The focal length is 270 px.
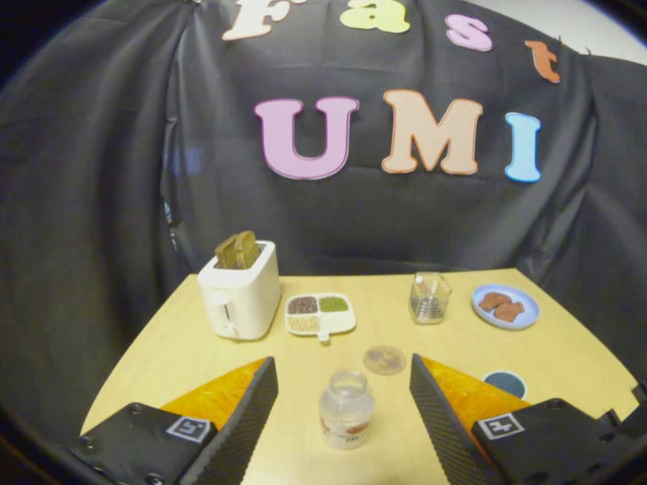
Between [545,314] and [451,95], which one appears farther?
[451,95]

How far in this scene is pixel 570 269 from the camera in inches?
31.72

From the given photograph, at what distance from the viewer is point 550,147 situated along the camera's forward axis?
70.4 centimetres

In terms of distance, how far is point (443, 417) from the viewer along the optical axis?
0.08 meters

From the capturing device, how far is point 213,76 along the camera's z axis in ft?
2.13

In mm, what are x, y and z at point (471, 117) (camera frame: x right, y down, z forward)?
(463, -479, 691)

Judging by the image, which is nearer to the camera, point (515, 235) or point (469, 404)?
point (469, 404)

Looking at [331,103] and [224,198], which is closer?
[331,103]

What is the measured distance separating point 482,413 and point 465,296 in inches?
26.18

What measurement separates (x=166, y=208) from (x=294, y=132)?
48.9 centimetres

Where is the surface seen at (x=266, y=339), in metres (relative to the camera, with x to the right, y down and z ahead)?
(-0.121, 0.226, 0.515)

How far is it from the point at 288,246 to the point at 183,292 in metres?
0.37

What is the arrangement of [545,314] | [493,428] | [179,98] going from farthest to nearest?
[179,98], [545,314], [493,428]

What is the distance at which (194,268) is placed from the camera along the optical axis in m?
0.87

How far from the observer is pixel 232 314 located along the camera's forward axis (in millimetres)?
471

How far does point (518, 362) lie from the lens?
383mm

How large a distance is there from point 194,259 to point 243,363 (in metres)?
0.55

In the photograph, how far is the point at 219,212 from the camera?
0.82m

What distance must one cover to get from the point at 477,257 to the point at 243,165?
2.856ft

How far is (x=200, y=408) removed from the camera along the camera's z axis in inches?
3.16

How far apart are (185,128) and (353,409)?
91.1 centimetres

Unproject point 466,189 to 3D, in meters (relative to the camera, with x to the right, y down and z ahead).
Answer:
(0.468, -0.208, 0.790)

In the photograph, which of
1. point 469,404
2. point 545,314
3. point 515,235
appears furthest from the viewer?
point 515,235
